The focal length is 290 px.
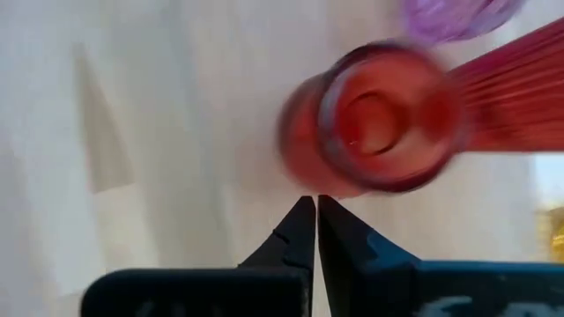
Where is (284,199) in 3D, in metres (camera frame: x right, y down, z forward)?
(-0.002, 0.026, 0.182)

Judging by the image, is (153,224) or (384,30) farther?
(153,224)

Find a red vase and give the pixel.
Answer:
[374, 128]

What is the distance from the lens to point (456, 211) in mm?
188

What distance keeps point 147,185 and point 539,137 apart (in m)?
0.240

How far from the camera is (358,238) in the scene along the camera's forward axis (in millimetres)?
70

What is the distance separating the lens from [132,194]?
0.222 m

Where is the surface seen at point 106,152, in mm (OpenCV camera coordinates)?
(-141, -5, 220)

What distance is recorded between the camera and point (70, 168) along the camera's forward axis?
219mm

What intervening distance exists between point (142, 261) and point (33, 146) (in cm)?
12.2

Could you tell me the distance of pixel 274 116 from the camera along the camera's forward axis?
18.1 centimetres

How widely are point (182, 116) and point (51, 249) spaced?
0.479 feet

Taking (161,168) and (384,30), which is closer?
(384,30)

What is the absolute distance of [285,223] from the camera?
79mm

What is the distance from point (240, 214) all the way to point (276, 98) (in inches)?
3.03

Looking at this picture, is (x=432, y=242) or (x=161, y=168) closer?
(x=432, y=242)

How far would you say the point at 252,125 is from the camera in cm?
18.0

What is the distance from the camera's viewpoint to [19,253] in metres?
0.219
